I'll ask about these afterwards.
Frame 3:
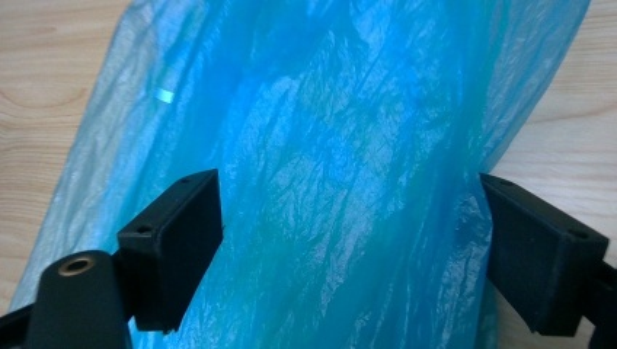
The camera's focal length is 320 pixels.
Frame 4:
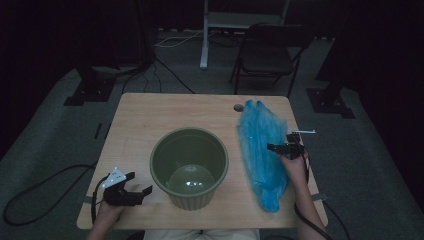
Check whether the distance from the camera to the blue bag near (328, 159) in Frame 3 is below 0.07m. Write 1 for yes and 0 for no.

0

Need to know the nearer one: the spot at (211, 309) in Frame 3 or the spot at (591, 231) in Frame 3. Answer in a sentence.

It's the spot at (591, 231) in Frame 3.

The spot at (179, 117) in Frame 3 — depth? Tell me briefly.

Roughly 0.165m.

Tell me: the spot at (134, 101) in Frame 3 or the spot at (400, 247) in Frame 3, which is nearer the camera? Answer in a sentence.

The spot at (400, 247) in Frame 3 is closest.

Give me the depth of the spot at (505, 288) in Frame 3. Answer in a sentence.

I'd estimate 0.077m.

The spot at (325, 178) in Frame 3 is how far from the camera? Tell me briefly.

Close to 0.110m.

